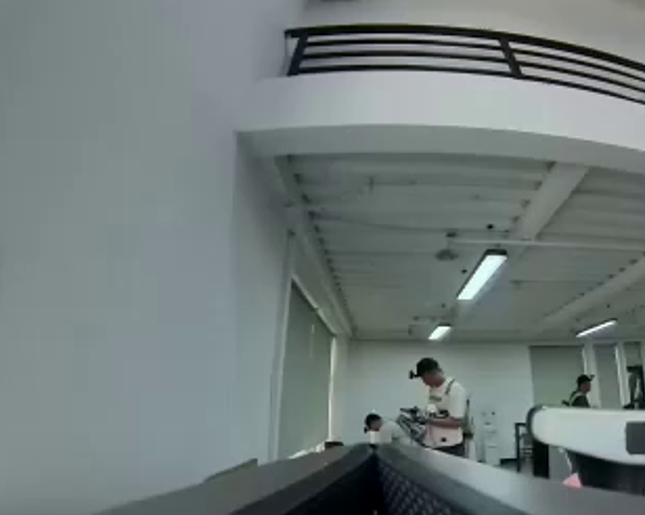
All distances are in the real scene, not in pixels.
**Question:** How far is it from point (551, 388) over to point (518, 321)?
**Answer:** About 131 centimeters

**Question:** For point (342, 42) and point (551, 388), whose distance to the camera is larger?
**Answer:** Point (551, 388)

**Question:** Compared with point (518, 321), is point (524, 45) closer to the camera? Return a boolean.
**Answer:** True

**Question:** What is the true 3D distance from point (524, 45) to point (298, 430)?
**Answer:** About 446 centimeters

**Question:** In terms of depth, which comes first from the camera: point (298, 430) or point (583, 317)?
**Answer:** Point (298, 430)

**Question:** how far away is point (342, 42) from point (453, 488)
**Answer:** About 275 centimeters

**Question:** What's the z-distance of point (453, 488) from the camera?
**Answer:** About 6 centimeters

